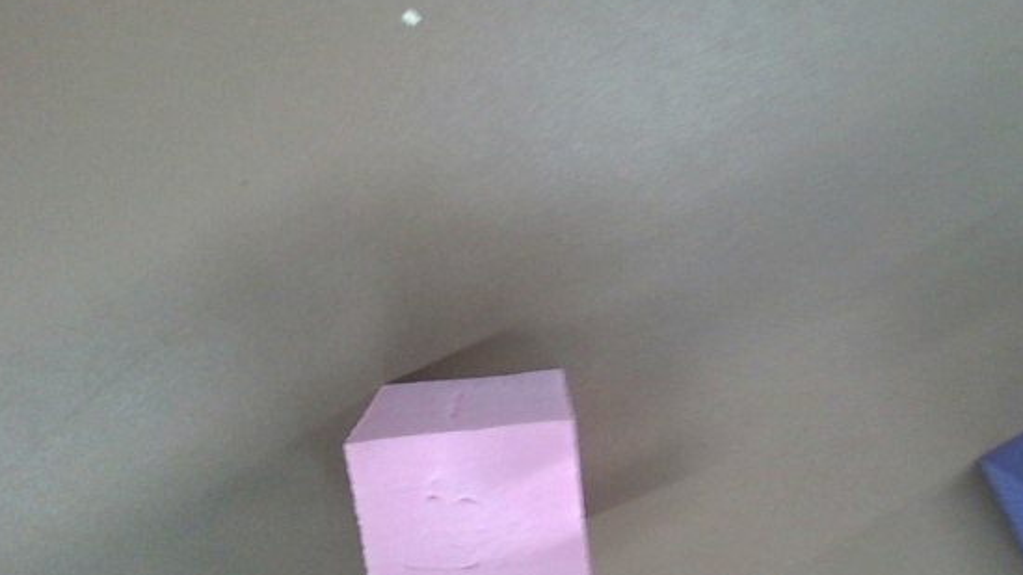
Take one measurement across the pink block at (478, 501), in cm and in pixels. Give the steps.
Real size: about 6.3 cm
Opposite edges: (357, 515), (581, 490)
Apparent size = sqrt((581 - 357)^2 + (515 - 490)^2) = 225 px
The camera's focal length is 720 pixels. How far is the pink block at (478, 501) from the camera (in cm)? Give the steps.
Distance from the camera = focal length * real size / apparent size = 720 * 6.3 / 225 = 20.2 cm
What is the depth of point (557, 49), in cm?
23.2
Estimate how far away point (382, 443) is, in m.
0.197
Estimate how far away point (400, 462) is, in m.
0.199
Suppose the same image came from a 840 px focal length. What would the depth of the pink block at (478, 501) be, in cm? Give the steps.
Distance from the camera = focal length * real size / apparent size = 840 * 6.3 / 225 = 23.5 cm
